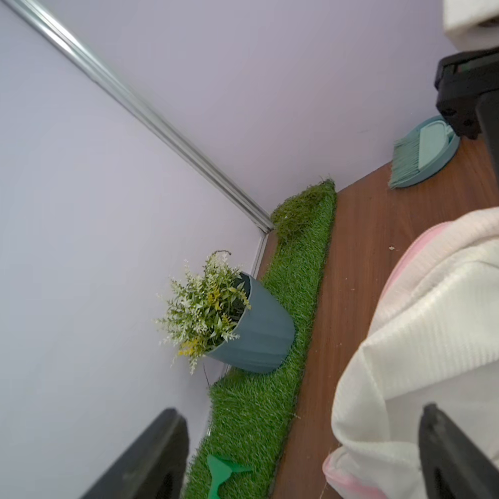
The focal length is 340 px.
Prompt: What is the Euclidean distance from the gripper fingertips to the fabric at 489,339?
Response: 3.2 inches

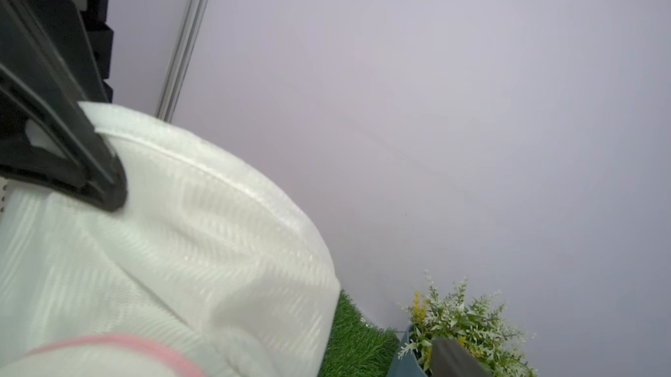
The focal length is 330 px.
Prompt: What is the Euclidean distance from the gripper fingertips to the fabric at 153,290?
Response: 2.1 inches

